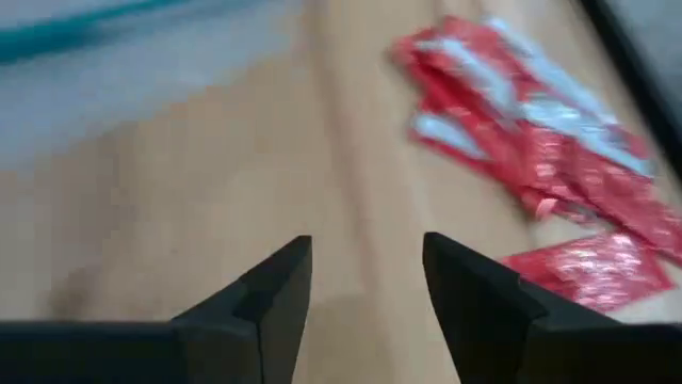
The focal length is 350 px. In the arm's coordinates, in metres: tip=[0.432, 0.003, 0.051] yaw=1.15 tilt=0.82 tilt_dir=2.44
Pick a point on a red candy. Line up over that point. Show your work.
Red candy: pixel (533, 160)
Going straight down, the gripper lands at: (323, 285)
Gap right in the image ≈ 0.150 m
Gap up in the image ≈ 0.093 m
Image right, in the arm's axes = (cos(yaw), sin(yaw)) = (cos(1.15), sin(1.15)) = (0.408, 0.913)
Image up, in the arm's axes = (-sin(yaw), cos(yaw)) = (-0.913, 0.408)
Move = gap right · image right + gap up · image up = 0.150 · (0.408, 0.913) + 0.093 · (-0.913, 0.408) = (-0.024, 0.175) m
Target = tip + move = (0.432, 0.003) + (-0.024, 0.175) = (0.408, 0.178) m
Distance to move = √((-0.024)² + 0.175²) = 0.177 m
Lined up before moving (within 0.02 m)? 0.177 ≥ 0.02, so no
